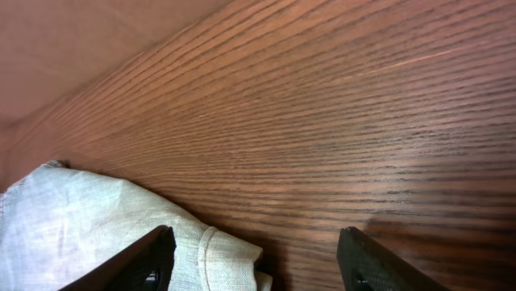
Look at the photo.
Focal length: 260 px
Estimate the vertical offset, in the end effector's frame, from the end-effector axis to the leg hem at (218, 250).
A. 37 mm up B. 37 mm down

B

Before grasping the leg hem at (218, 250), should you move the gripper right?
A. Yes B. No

B

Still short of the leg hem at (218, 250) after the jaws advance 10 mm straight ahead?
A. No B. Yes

B

